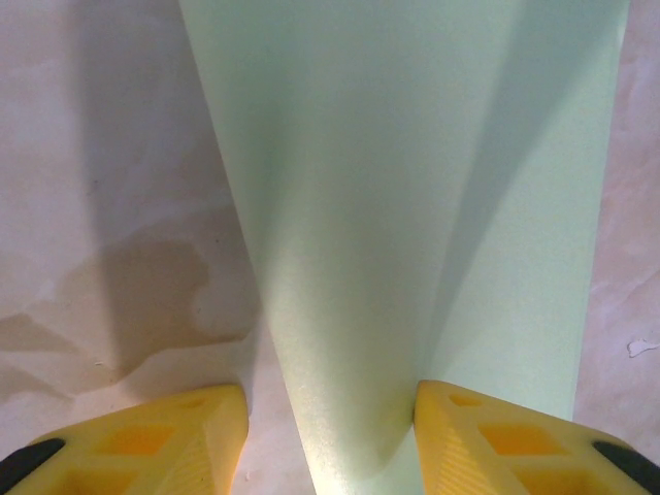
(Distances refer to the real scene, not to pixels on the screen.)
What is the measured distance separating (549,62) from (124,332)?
10.3cm

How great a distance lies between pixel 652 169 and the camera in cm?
10.8

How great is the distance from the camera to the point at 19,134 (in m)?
0.06

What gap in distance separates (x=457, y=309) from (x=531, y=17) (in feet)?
0.22

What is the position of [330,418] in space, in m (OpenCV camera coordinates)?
(0.002, 0.042, 0.102)

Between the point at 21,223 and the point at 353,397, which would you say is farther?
the point at 353,397

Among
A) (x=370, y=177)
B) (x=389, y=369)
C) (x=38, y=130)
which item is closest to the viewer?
(x=38, y=130)

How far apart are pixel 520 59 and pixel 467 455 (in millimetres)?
77

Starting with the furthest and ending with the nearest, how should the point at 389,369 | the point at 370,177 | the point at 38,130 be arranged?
the point at 389,369 > the point at 370,177 > the point at 38,130

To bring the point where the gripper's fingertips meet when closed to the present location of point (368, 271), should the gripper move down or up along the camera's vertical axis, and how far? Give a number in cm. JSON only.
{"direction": "up", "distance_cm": 3.0}

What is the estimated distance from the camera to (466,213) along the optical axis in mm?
93

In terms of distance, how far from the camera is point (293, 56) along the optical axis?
0.07 metres

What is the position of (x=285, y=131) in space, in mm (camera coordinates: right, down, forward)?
(-7, -22, 73)

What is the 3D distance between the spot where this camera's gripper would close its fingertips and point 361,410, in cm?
1.5

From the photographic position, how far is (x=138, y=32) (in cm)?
6.1

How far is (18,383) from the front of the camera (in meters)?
0.07

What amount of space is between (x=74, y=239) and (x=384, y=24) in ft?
0.22

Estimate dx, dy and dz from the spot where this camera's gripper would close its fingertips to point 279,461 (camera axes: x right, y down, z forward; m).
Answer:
(-0.012, 0.019, 0.008)

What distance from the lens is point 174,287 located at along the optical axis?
3.02 inches

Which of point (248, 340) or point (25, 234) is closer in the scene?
point (25, 234)

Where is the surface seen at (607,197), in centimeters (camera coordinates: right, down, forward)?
(7.6, -1.4, 10.7)

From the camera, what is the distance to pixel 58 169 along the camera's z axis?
6.4 cm

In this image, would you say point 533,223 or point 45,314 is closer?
point 45,314

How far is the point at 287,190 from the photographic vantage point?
77 mm

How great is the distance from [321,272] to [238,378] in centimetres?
3.0

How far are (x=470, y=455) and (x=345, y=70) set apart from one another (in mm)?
67

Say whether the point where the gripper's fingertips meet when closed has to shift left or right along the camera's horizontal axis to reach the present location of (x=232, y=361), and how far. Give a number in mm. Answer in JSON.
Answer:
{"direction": "left", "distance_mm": 20}
